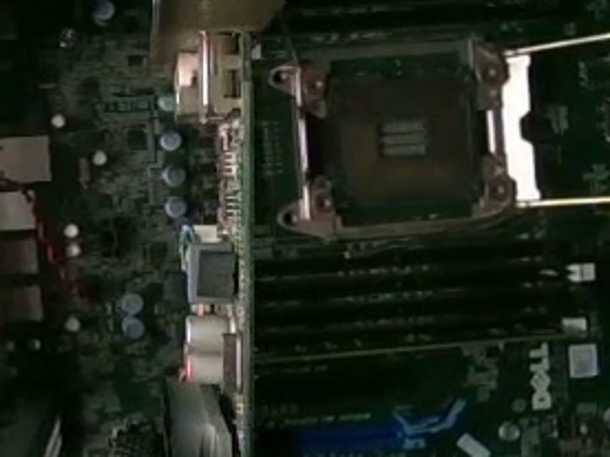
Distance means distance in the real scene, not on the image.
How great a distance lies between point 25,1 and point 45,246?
0.10 meters

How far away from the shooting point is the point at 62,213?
33.0 centimetres

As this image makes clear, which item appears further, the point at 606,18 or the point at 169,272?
the point at 606,18

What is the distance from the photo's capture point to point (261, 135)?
347 millimetres

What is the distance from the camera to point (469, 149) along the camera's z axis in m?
0.36

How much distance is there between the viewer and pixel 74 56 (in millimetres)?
333

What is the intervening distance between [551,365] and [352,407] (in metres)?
0.08

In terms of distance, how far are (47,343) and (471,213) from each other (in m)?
0.17

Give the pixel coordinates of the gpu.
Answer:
(215,290)

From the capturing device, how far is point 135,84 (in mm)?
338

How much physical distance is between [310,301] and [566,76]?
0.14 metres

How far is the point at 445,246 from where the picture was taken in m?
0.36

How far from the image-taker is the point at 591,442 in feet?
1.23

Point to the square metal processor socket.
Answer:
[392,133]

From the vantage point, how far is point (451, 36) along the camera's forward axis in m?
0.36

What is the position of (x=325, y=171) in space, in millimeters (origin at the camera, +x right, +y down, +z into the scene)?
(7, -23, 350)

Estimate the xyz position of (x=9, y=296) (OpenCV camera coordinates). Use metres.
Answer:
(-0.110, 0.026, 0.315)

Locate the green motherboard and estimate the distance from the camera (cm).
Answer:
(602, 374), 37.6 cm
